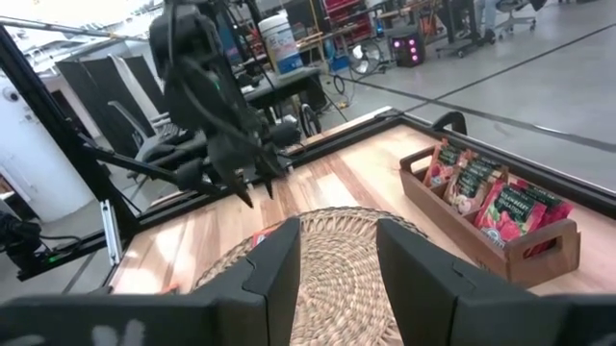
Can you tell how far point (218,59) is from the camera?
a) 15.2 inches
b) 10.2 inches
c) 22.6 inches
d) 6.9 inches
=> a) 15.2 inches
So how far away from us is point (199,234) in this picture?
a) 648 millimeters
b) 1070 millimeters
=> a) 648 millimeters
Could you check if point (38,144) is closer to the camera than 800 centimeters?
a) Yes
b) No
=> a) Yes
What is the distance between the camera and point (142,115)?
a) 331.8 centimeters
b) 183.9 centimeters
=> a) 331.8 centimeters
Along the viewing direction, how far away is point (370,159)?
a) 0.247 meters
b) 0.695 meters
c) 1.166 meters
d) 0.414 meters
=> b) 0.695 meters
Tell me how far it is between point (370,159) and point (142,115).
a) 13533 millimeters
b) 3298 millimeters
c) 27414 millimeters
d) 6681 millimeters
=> b) 3298 millimeters
